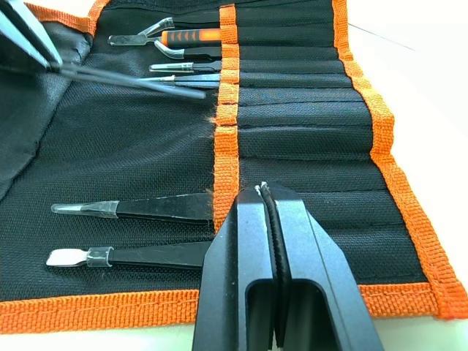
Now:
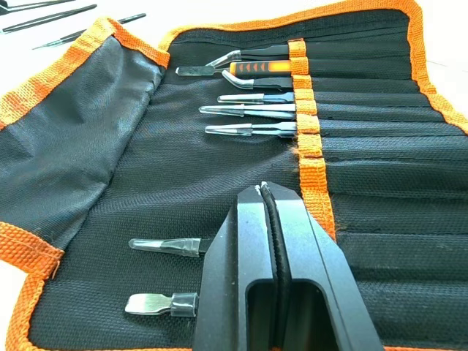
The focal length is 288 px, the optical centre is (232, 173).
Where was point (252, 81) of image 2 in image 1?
[183, 51]
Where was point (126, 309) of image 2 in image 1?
[46, 264]
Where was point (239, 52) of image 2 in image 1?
[171, 19]
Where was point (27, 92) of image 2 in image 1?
out of view
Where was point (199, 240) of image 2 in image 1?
[118, 202]
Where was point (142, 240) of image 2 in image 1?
[63, 205]
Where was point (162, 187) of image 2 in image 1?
[88, 155]
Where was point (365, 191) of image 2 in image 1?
[271, 153]
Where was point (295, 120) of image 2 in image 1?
[218, 89]
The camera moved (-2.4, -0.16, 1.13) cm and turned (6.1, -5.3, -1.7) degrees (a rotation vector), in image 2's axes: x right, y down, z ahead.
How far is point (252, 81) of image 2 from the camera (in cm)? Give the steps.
Match in image 1: (183, 51)
Lens distortion: small
Corrected for the turn = (183, 51) rotated by (-6.1, 5.3, 1.7) degrees = (214, 86)
Disparity in x = 214 - 252 = -38 px
Pixels from centre = 214 - 232 = -18 px
Depth = (focal length × move right - pixels from centre × move ahead) / disparity = (288 × (-2.4) - (-18) × 1.13) / (-38) = (-691.2 - (-20.34)) / (-38) = -670.86 / (-38) = 17.7 cm
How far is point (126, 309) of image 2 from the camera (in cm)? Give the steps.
Match in image 1: (46, 264)
Lens distortion: small
Corrected for the turn = (46, 264) rotated by (-6.1, 5.3, 1.7) degrees = (73, 288)
Disparity in x = 73 - 126 = -53 px
Pixels from centre = 73 - 232 = -159 px
Depth = (focal length × move right - pixels from centre × move ahead) / disparity = (288 × (-2.4) - (-159) × 1.13) / (-53) = (-691.2 - (-179.67)) / (-53) = -511.53 / (-53) = 9.7 cm
